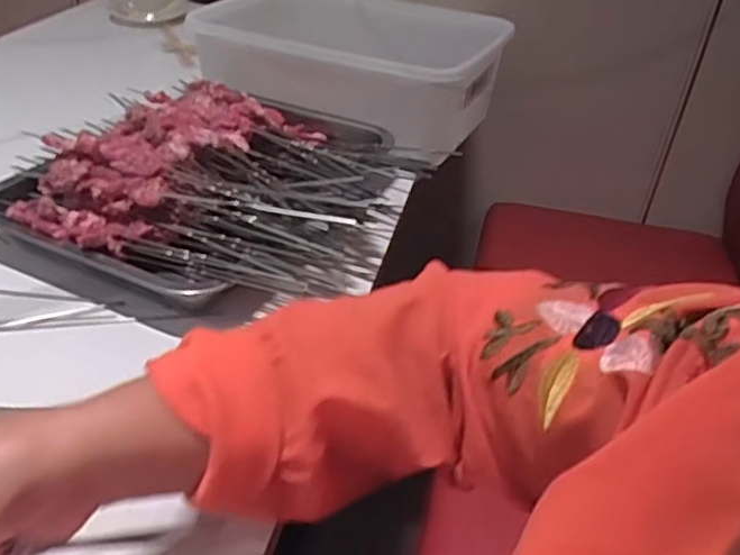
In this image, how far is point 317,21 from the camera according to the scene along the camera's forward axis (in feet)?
3.368

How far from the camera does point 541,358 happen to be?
30.3cm

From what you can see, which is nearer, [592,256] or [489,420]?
[489,420]

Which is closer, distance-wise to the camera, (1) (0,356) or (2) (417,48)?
(1) (0,356)

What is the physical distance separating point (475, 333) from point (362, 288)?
260 mm

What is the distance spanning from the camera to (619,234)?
1.550 m

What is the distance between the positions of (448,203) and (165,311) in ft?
3.200

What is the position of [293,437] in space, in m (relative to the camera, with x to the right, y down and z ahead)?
(-0.034, 0.071, 0.305)

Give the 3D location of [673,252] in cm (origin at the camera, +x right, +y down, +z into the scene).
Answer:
(69.2, -5.8, 160.8)

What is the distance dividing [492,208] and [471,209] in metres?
0.059

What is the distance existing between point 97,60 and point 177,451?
982 mm

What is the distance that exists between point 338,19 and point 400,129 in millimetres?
325

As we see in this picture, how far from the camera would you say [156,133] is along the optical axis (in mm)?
627

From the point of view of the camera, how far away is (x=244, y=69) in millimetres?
830

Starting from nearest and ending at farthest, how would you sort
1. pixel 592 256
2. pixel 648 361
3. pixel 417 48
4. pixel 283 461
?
pixel 648 361
pixel 283 461
pixel 417 48
pixel 592 256

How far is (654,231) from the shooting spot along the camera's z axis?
1558mm

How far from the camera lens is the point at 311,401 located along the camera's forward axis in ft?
1.015

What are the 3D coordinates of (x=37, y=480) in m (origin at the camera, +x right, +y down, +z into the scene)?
(-0.125, 0.076, 0.255)

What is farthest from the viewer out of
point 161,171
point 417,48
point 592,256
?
point 592,256

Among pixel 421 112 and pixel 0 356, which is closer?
pixel 0 356

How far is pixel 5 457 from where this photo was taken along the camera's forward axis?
0.818 ft

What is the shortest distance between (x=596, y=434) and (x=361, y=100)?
0.576m

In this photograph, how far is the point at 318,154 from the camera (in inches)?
24.96
